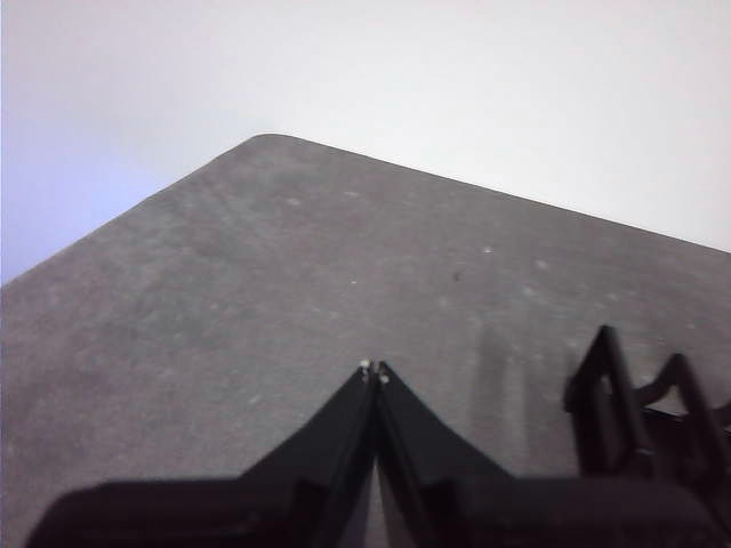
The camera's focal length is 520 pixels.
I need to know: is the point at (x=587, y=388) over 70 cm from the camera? no
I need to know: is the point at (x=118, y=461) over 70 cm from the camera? no
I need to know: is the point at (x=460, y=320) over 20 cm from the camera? yes
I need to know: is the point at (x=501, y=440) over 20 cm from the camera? yes
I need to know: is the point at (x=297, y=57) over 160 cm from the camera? no
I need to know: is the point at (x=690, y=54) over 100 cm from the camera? no
